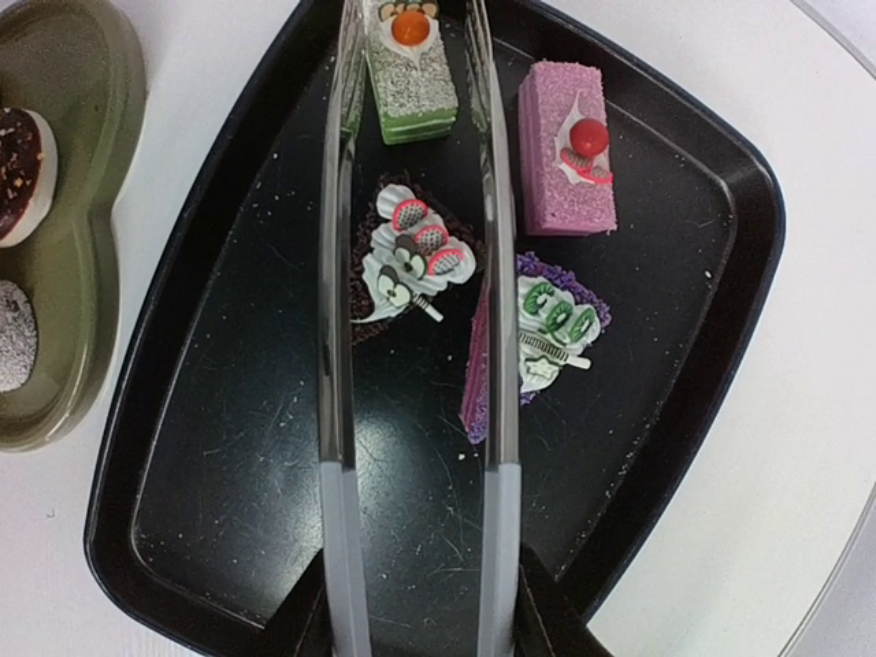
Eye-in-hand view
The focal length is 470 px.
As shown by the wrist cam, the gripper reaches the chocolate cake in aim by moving up.
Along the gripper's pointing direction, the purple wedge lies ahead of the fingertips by 83 mm.
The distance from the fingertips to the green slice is 153 mm.
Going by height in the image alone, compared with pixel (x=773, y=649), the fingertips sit higher.
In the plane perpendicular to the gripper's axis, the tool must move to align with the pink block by 51 mm right and 77 mm up.
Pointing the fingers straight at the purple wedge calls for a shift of 41 mm right and 17 mm up.
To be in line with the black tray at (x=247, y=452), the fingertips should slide 80 mm left.
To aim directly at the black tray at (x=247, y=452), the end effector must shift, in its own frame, down.
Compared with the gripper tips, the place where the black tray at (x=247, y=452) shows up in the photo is higher.
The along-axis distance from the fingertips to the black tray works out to 91 mm.
